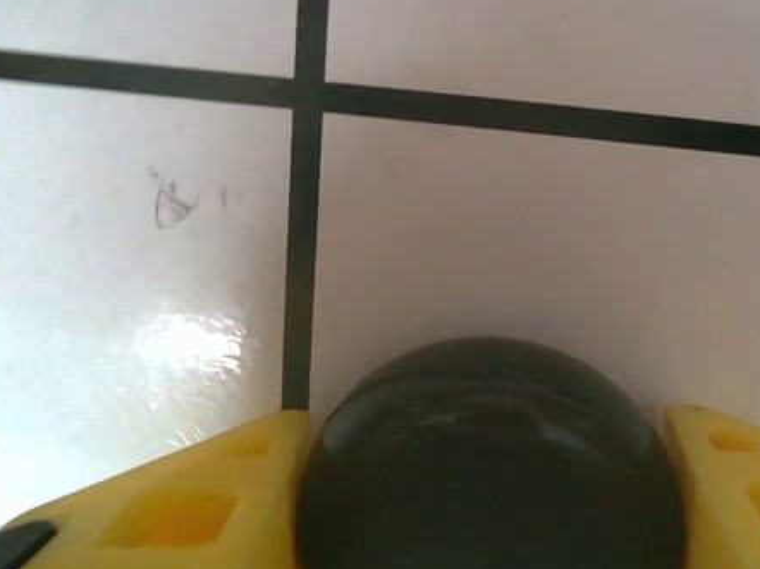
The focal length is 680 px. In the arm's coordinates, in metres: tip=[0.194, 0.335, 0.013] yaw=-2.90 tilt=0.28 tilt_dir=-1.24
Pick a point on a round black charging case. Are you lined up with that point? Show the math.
Round black charging case: pixel (492, 459)
Spot straight below the gripper: (489, 450)
Gap right in the picture ≈ 0.000 m
Gap up in the picture ≈ 0.010 m
Picture right, in the arm's axes = (cos(yaw), sin(yaw)) = (cos(-2.90), sin(-2.90)) = (-0.971, -0.239)
Picture up, in the arm's axes = (-sin(yaw), cos(yaw)) = (0.239, -0.971)
Move = gap right × picture right + gap up × picture up = 0.000 × (-0.971, -0.239) + 0.010 × (0.239, -0.971) = (0.002, -0.010) m
New position = tip + move = (0.194, 0.335) + (0.002, -0.010) = (0.196, 0.325) m
Length of the move = √(0.002² + (-0.010)²) = 0.010 m
Lined up (within 0.02 m)? 0.010 < 0.02, so yes
